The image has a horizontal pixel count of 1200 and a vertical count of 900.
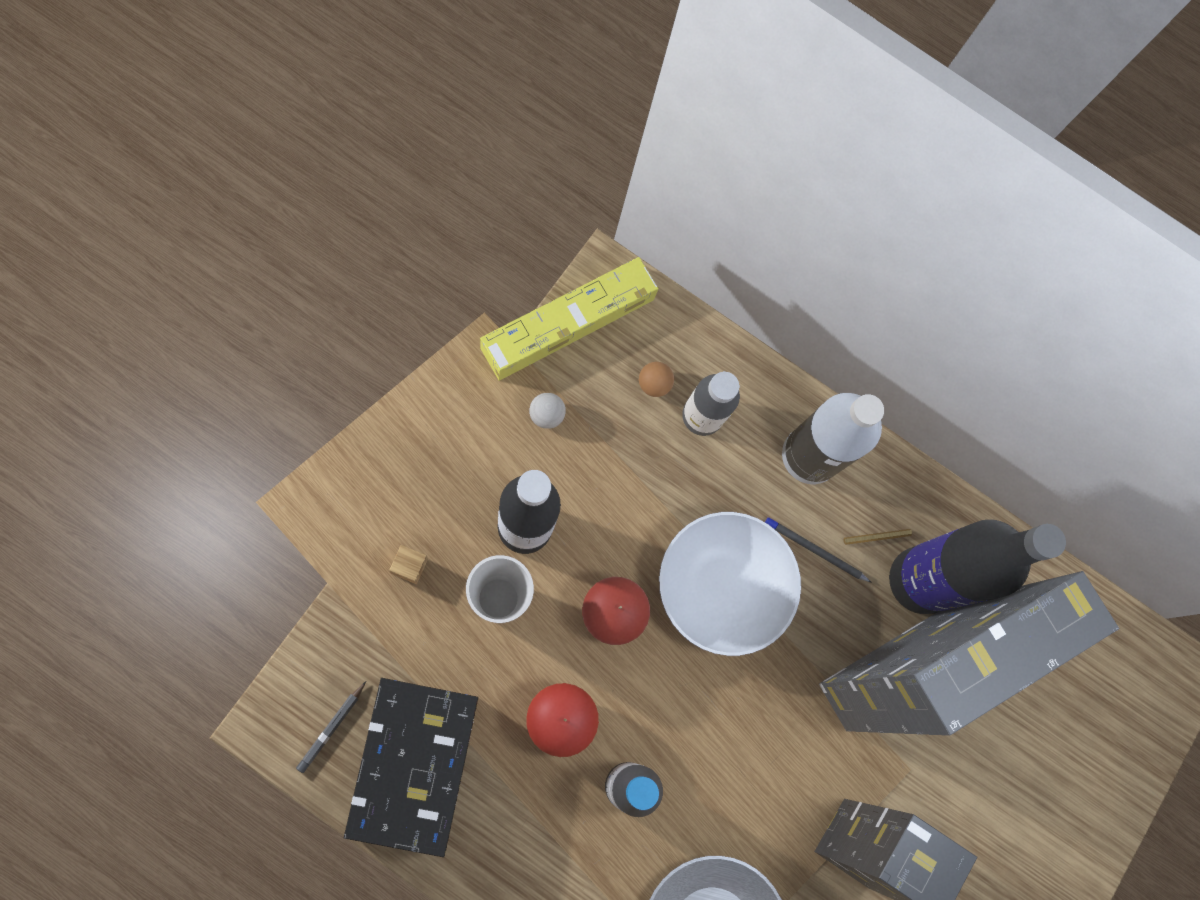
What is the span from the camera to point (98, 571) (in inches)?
81.71

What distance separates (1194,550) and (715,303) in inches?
26.00

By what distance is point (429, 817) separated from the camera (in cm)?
113.0

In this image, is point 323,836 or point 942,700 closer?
point 942,700

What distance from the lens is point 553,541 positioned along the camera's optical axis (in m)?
1.269

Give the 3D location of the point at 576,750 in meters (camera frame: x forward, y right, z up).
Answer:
(1.172, -0.024, -0.304)

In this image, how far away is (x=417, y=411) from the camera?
128.6cm

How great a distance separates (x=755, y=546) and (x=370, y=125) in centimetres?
143.3

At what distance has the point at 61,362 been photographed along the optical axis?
2.152 meters

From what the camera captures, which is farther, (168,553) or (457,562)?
(168,553)

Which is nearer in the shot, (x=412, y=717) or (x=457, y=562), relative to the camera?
(x=412, y=717)

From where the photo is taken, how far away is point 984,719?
1.273 meters

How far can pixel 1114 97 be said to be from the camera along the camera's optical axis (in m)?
2.505

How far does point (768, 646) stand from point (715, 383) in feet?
0.978

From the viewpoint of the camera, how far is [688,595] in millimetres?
1266

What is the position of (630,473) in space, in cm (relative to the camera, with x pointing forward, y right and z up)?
(129.5, 3.4, -2.6)

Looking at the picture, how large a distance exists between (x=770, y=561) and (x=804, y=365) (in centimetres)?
39.0
